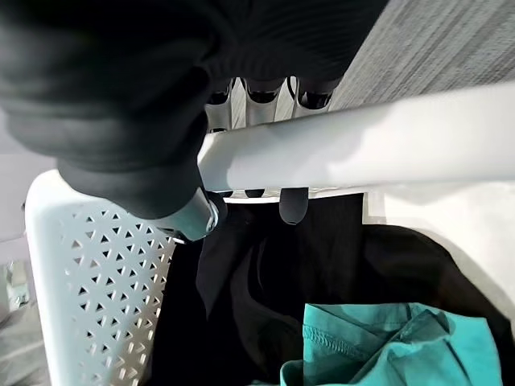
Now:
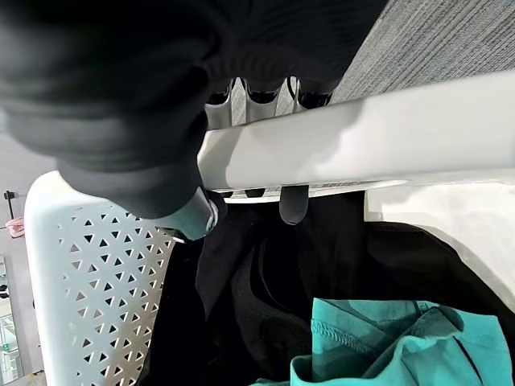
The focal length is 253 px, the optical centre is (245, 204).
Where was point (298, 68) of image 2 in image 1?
on the gripper
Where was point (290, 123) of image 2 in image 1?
moved
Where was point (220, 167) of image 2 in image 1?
moved
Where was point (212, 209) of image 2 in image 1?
on the gripper
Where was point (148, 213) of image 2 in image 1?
on the gripper
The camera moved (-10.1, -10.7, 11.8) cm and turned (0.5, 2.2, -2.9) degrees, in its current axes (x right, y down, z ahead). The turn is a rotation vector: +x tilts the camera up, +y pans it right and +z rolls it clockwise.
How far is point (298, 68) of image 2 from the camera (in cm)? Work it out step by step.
In image 1: it moves with the camera, so can't triangulate
Depth ≈ 7.2 cm
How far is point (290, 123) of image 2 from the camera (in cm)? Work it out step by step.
In image 1: it moved, so can't triangulate
Depth ≈ 8.2 cm
